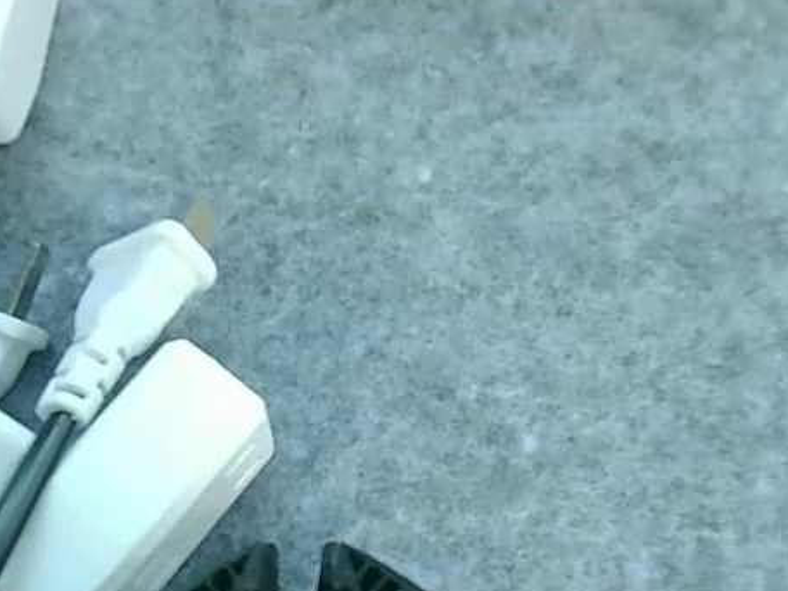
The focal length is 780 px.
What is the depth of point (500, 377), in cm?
15.1
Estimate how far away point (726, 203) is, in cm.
16.3
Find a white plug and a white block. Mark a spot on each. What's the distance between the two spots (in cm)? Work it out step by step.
White plug: at (135, 280), depth ≈ 13.2 cm
White block: at (127, 496), depth ≈ 11.6 cm
Difference in the image plane ≈ 3.5 cm
Depth difference = 13.2 - 11.6 = 1.6 cm
Total distance = √(difference in the image plane² + depth difference²) = √(3.5² + 1.6²) = 3.8 cm
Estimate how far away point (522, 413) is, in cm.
14.9
